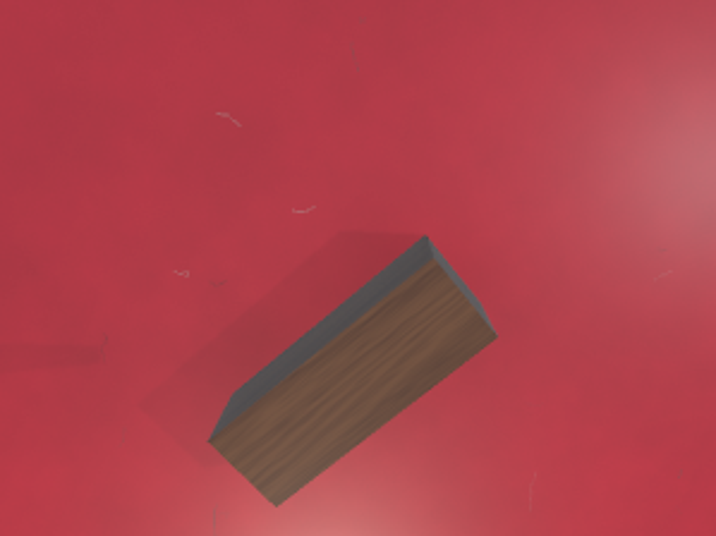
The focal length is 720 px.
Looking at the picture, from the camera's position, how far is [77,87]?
28.3 centimetres

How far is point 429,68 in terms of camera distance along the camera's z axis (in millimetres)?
277

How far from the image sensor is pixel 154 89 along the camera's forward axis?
283 mm

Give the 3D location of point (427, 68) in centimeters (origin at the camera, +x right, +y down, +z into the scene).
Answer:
(2.6, -7.1, 27.7)

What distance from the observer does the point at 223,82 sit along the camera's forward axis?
11.07 inches

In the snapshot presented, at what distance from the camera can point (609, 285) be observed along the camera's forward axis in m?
0.29

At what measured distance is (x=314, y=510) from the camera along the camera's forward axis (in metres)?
0.32

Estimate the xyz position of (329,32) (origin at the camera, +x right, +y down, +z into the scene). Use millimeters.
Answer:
(-9, -82, 276)

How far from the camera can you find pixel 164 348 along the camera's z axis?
0.994 ft

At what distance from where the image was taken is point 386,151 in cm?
28.4
